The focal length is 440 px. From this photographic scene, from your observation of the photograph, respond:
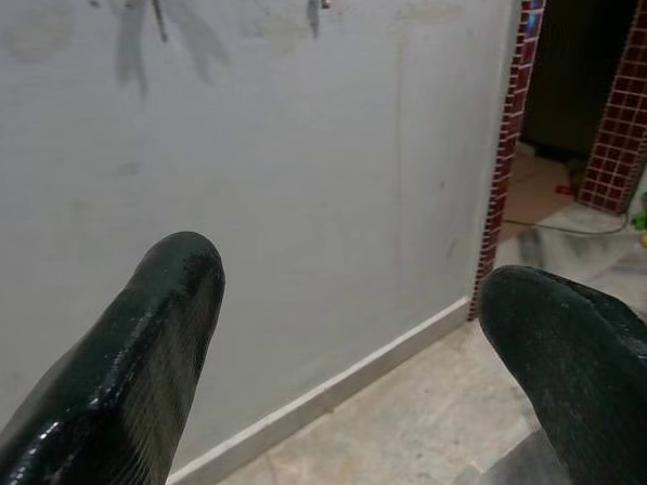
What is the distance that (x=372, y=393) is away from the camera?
3.552 feet

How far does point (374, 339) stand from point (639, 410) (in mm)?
1027

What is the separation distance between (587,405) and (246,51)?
62.0 cm

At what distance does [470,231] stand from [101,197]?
854 mm

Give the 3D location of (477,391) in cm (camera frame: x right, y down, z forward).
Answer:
(37.8, 36.7, 107.4)

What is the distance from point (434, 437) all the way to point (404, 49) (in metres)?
0.81

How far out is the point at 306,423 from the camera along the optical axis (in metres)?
1.01

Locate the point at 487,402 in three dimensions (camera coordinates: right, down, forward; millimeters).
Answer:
(393, 385, 1049)

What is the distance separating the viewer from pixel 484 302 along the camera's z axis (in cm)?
10.3

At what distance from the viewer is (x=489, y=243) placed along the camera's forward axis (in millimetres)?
1144

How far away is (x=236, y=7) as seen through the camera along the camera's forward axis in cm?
56.9

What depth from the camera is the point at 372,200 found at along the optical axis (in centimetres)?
86.5

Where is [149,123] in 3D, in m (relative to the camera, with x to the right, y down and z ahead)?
(-0.221, -0.150, 0.563)

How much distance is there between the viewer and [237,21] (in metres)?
0.58

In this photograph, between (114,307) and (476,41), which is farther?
(476,41)

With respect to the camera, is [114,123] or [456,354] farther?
[456,354]

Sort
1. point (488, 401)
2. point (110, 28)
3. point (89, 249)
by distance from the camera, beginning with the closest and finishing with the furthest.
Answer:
1. point (110, 28)
2. point (89, 249)
3. point (488, 401)

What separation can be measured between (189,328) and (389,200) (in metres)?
0.83

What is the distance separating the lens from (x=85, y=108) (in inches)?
20.28

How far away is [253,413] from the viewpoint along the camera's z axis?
2.988ft

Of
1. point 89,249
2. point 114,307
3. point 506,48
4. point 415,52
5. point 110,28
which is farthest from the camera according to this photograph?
point 506,48

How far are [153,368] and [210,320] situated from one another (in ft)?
0.10

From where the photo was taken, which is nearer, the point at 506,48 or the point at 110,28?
the point at 110,28
